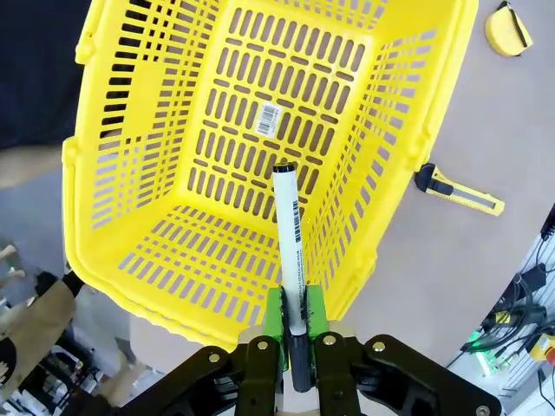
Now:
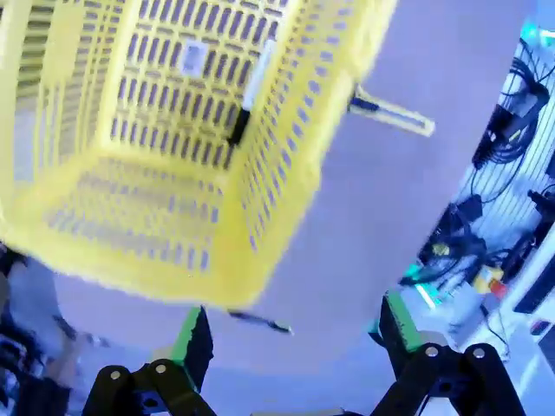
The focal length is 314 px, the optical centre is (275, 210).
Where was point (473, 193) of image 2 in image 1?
[538, 262]
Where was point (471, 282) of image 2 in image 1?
[529, 350]
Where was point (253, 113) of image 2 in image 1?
[323, 178]
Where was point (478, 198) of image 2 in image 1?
[542, 267]
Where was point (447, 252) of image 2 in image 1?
[508, 320]
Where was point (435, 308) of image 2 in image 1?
[490, 374]
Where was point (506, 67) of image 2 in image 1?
out of view
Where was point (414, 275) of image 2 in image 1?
[475, 341]
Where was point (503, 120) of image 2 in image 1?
out of view
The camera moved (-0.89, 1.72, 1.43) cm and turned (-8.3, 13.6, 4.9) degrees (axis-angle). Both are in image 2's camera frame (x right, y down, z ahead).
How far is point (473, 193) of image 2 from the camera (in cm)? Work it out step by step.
Same point in image 1: (538, 262)
Lens distortion: too large to triangulate
Estimated depth ≈ 61.3 cm
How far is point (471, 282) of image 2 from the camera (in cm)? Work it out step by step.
Same point in image 1: (529, 350)
Lens distortion: too large to triangulate
Estimated depth ≈ 71.5 cm
